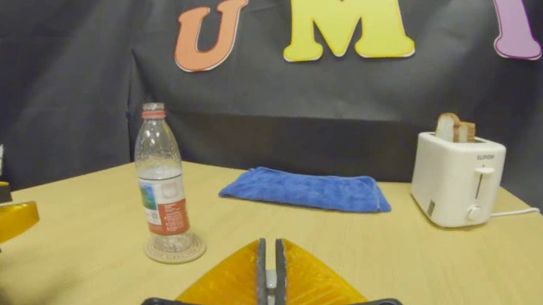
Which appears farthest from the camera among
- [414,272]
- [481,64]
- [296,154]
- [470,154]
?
[296,154]

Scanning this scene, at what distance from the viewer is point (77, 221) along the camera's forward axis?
350 mm

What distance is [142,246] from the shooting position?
0.320m

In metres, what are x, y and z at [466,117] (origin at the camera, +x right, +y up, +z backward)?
(0.464, 0.080, -0.455)

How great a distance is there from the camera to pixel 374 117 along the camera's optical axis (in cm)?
56.9

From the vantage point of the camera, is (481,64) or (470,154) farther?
(481,64)

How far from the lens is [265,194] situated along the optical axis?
1.749ft

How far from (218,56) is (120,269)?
2.441 feet

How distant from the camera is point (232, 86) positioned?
2.452ft

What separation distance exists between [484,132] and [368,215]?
1.239ft

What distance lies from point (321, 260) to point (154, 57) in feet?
3.295

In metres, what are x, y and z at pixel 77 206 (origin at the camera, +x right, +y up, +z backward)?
(-0.424, -0.146, -0.416)

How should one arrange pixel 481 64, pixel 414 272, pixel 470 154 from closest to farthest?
pixel 414 272 < pixel 470 154 < pixel 481 64

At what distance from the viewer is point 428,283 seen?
226 millimetres

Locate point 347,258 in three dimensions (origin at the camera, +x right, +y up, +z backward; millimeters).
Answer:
(107, -172, -315)

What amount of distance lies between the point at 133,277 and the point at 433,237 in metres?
0.447

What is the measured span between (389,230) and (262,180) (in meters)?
0.325

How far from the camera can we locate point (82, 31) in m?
0.746

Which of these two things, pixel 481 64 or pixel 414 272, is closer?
pixel 414 272

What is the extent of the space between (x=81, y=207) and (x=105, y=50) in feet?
2.811

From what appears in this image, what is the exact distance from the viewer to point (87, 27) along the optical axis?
0.760 m

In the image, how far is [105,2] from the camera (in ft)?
2.566

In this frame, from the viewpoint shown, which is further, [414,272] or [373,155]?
[373,155]
